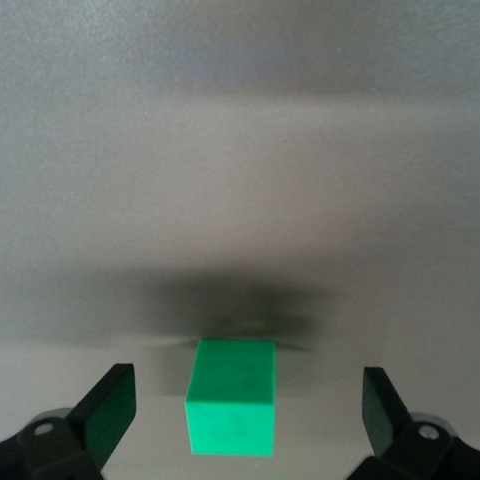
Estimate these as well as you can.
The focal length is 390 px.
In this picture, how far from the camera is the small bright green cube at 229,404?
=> 5.8 inches
